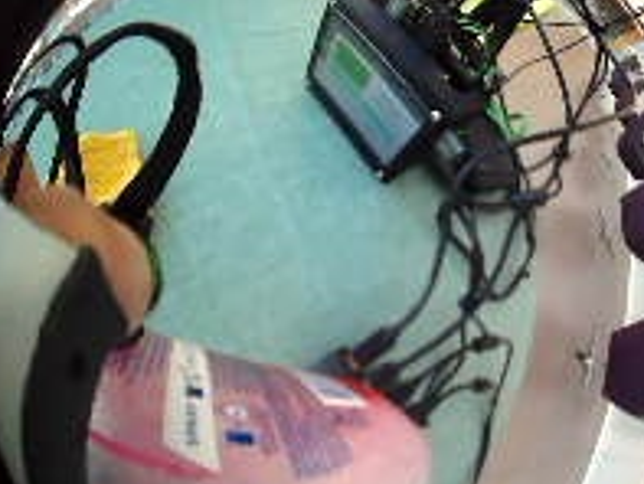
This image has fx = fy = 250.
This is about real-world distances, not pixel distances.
How far does point (433,188) sit from point (384,312)? Tell me briefly.
Answer:
About 128 mm.
What's the depth of point (246,112) in this frame? Answer in a sentence.
Answer:
The depth is 207 mm.
camera to point (501,220) distance pls
Answer in a sentence.
Answer:
I'd say 229 mm.
From the camera's point of view, is point (433,188) more than 100 mm away?
Answer:
yes
Any idea how far point (315,351) is from point (501,220)? Answer in a sentence.
Answer:
I'd say 237 mm.
